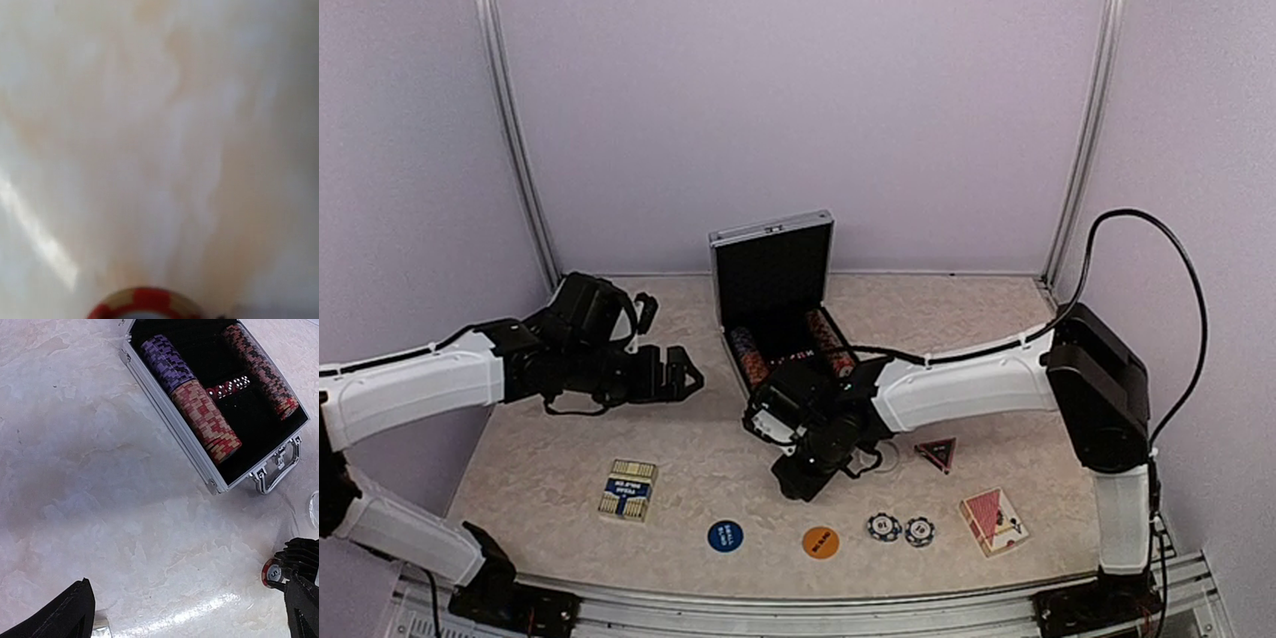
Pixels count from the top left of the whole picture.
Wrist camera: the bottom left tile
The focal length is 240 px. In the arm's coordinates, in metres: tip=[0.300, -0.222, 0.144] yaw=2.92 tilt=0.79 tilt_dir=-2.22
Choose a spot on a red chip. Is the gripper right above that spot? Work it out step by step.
Red chip: pixel (272, 573)
Spot straight below the gripper: (134, 563)
Error right in the image ≈ 0.163 m
Error up in the image ≈ -0.025 m
Image right, in the arm's axes = (cos(yaw), sin(yaw)) = (cos(2.92), sin(2.92)) = (-0.976, 0.220)
Image up, in the arm's axes = (-sin(yaw), cos(yaw)) = (-0.220, -0.976)
Move = error right * image right + error up * image up = 0.163 * (-0.976, 0.220) + (-0.025) * (-0.220, -0.976) = (-0.154, 0.060) m
New position = tip + move = (0.300, -0.222) + (-0.154, 0.060) = (0.146, -0.162) m
Distance to move = sqrt((-0.154)^2 + 0.060^2) = 0.165 m
Lined up (within 0.02 m)? 0.165 >= 0.02, so no
